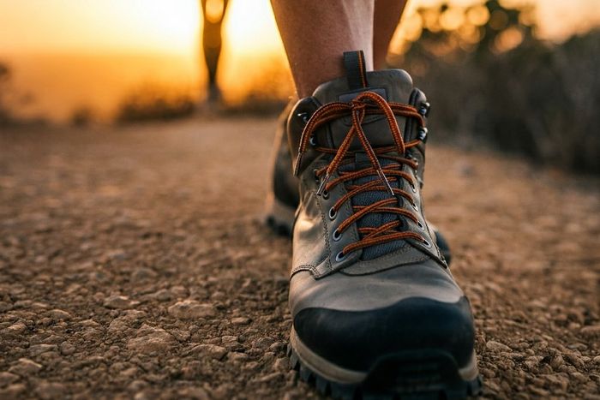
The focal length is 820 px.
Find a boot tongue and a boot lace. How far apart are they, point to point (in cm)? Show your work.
Boot tongue: pixel (355, 87), depth ≈ 56.2 cm
Boot lace: pixel (375, 169), depth ≈ 55.1 cm
Gap across the image ≈ 5.7 cm
Depth gap = 56.2 − 55.1 = 1.1 cm
Total distance = √(gap across the image² + depth gap²) = √(5.7² + 1.1²) = 5.8 cm
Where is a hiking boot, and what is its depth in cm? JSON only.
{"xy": [289, 188], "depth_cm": 72.7}
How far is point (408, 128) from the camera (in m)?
0.581
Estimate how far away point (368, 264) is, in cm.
52.3
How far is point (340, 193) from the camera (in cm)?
55.9
